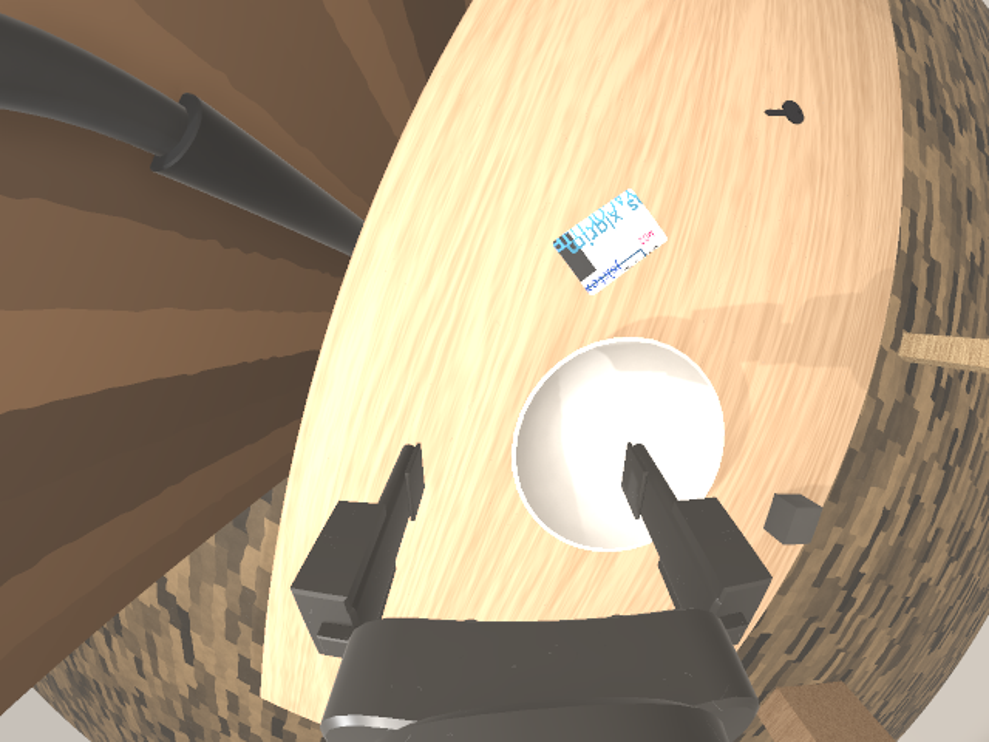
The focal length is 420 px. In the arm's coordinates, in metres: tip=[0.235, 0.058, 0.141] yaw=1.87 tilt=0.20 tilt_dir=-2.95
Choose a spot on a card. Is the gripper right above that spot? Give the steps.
Card: at (609, 241)
Going straight down, the gripper lands at: (511, 403)
Gap right in the image ≈ 0.081 m
Gap up in the image ≈ 0.132 m
Image right, in the arm's axes = (cos(yaw), sin(yaw)) = (cos(1.87), sin(1.87)) = (-0.295, 0.956)
Image up, in the arm's axes = (-sin(yaw), cos(yaw)) = (-0.956, -0.295)
Move = gap right × image right + gap up × image up = 0.081 × (-0.295, 0.956) + 0.132 × (-0.956, -0.295) = (-0.150, 0.038) m
Target = tip + move = (0.235, 0.058) + (-0.150, 0.038) = (0.085, 0.096) m
Distance to move = √((-0.150)² + 0.038²) = 0.155 m
Lined up (within 0.02 m)? 0.155 ≥ 0.02, so no
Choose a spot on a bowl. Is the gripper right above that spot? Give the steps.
Bowl: at (597, 428)
Going straight down, the gripper lands at: (511, 403)
Gap right in the image ≈ 0.071 m
Gap up in the image ≈ -0.022 m
Image right, in the arm's axes = (cos(yaw), sin(yaw)) = (cos(1.87), sin(1.87)) = (-0.295, 0.956)
Image up, in the arm's axes = (-sin(yaw), cos(yaw)) = (-0.956, -0.295)
Move = gap right × image right + gap up × image up = 0.071 × (-0.295, 0.956) + (-0.022) × (-0.956, -0.295) = (0.000, 0.074) m
Target = tip + move = (0.235, 0.058) + (0.000, 0.074) = (0.235, 0.132) m
Distance to move = √(0.000² + 0.074²) = 0.074 m
Lined up (within 0.02 m)? 0.074 ≥ 0.02, so no
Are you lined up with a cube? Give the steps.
Cube: at (791, 518)
Going straight down, the gripper lands at: (511, 403)
Gap right in the image ≈ 0.268 m
Gap up in the image ≈ -0.111 m
Image right, in the arm's axes = (cos(yaw), sin(yaw)) = (cos(1.87), sin(1.87)) = (-0.295, 0.956)
Image up, in the arm's axes = (-sin(yaw), cos(yaw)) = (-0.956, -0.295)
Move = gap right × image right + gap up × image up = 0.268 × (-0.295, 0.956) + (-0.111) × (-0.956, -0.295) = (0.027, 0.289) m
Target = tip + move = (0.235, 0.058) + (0.027, 0.289) = (0.262, 0.347) m
Distance to move = √(0.027² + 0.289²) = 0.290 m
Lined up (within 0.02 m)? 0.290 ≥ 0.02, so no
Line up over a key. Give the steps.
Key: at (788, 112)
Going straight down, the gripper lands at: (511, 403)
Gap right in the image ≈ 0.292 m
Gap up in the image ≈ 0.294 m
Image right, in the arm's axes = (cos(yaw), sin(yaw)) = (cos(1.87), sin(1.87)) = (-0.295, 0.956)
Image up, in the arm's axes = (-sin(yaw), cos(yaw)) = (-0.956, -0.295)
Move = gap right × image right + gap up × image up = 0.292 × (-0.295, 0.956) + 0.294 × (-0.956, -0.295) = (-0.367, 0.192) m
Target = tip + move = (0.235, 0.058) + (-0.367, 0.192) = (-0.132, 0.250) m
Distance to move = √((-0.367)² + 0.192²) = 0.414 m
Lined up to begin with (within 0.02 m)? 0.414 ≥ 0.02, so no
